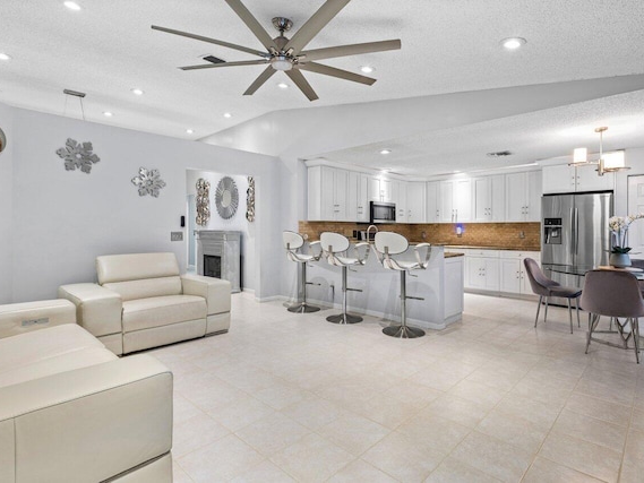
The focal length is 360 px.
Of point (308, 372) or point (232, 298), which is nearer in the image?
point (308, 372)

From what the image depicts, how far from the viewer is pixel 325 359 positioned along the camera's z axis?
3.44 metres

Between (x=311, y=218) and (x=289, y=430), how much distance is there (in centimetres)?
409

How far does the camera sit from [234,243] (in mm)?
6736

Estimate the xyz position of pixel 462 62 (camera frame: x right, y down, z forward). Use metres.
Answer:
(1.28, -1.63, 3.30)

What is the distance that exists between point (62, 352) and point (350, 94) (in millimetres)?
4029

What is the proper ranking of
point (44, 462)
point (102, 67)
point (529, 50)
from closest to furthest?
point (44, 462) < point (529, 50) < point (102, 67)

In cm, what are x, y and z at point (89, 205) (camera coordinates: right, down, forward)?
(-262, -41, 415)

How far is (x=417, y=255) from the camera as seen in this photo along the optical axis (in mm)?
4184

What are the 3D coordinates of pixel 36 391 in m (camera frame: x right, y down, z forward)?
(-1.01, 0.53, 1.30)

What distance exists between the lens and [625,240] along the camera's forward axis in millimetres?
5170

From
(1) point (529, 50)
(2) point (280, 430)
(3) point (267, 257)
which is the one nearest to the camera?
(2) point (280, 430)

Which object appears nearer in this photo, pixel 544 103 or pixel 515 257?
pixel 544 103

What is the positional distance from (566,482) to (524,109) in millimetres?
3272

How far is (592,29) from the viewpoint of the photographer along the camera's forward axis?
2520 mm

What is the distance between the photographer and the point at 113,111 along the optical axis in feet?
19.8

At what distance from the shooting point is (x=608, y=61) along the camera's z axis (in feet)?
9.61

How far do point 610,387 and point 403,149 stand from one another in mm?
3715

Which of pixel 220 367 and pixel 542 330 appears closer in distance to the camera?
pixel 220 367

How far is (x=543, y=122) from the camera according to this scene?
13.0 feet

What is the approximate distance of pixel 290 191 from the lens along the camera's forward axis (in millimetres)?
6077

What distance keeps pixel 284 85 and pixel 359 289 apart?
296 cm

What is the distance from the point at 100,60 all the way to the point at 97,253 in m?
2.15
